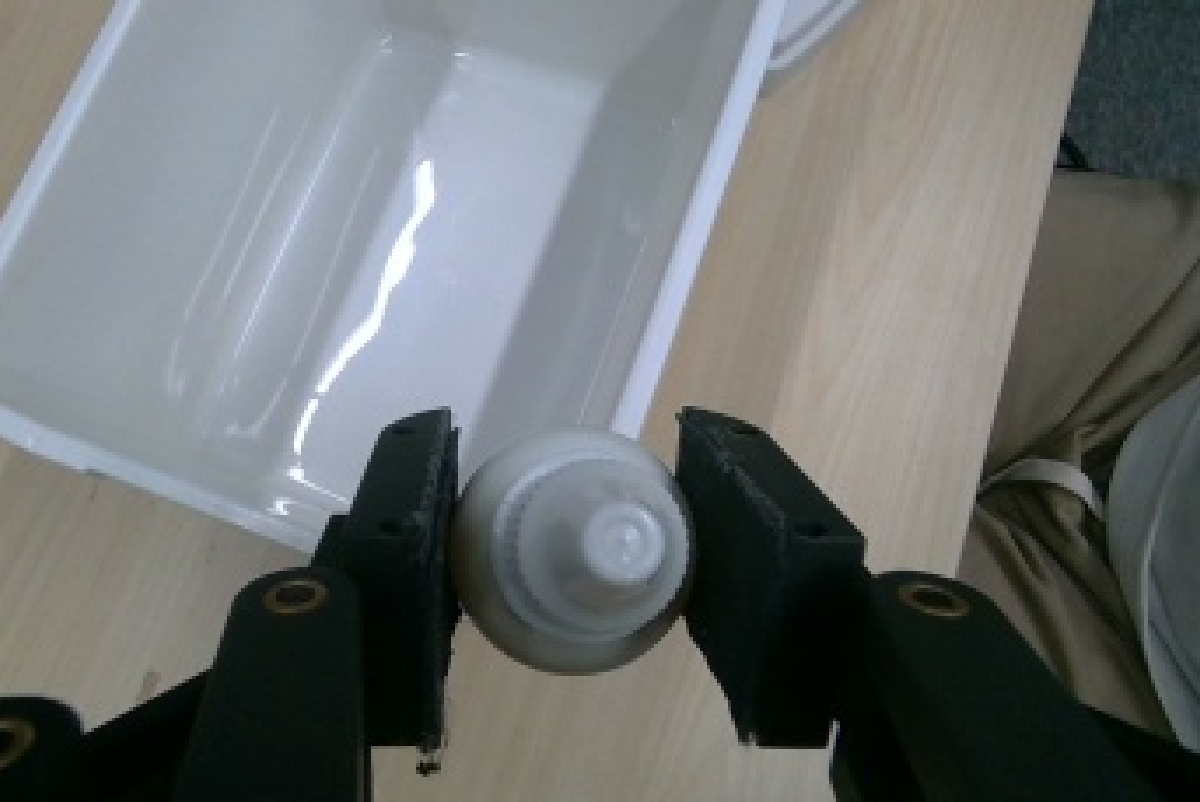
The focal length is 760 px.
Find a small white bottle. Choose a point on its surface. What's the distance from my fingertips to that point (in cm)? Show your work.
Where the fingertips would meet: pixel (565, 471), depth ≈ 11.4 cm
Small white bottle: pixel (572, 548), depth ≈ 8.1 cm
Forward = object depth − fingertip depth = 8.1 − 11.4 = -3.3 cm
Right of the fingertips ≈ -0.2 cm
Down from the fingertips ≈ 0.6 cm
Distance = √(forward² + right² + down²) = √((-3.3)² + (-0.2)² + 0.6²) = 3.4 cm
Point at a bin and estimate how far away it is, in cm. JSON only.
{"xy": [285, 264], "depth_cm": 33.8}
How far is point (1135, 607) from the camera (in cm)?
35.9
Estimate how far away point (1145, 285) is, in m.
0.41
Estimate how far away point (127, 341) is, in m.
0.27
